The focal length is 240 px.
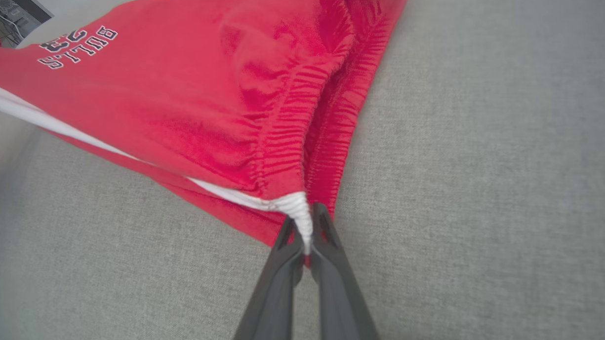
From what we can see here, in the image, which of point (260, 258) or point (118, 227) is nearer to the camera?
point (260, 258)

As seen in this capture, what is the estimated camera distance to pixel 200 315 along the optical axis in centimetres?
12.0

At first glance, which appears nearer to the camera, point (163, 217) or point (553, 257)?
point (553, 257)

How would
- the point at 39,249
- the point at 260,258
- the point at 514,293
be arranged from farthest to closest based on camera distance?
the point at 39,249 → the point at 260,258 → the point at 514,293

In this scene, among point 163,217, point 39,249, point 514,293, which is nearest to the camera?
point 514,293

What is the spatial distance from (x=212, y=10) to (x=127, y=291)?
210mm

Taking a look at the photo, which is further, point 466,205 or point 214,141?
point 214,141

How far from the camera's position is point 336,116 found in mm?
135

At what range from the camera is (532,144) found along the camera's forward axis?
4.11 inches

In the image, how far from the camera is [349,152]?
12.8 centimetres

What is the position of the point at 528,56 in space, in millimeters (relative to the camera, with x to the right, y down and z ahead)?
(116, -58, 124)

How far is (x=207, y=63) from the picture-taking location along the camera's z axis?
171mm

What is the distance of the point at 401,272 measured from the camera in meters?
0.099

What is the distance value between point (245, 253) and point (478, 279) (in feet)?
0.343

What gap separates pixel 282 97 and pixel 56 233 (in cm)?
20.4

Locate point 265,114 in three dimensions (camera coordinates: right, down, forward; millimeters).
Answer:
(-20, -30, 134)

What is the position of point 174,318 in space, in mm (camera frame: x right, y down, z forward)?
(-70, 80, 124)

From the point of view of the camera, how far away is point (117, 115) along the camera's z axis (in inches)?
5.80

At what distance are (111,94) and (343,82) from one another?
145 mm

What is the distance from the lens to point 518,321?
82mm

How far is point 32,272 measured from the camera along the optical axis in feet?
0.576

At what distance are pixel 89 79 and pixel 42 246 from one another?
136 mm

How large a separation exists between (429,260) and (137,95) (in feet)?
0.612
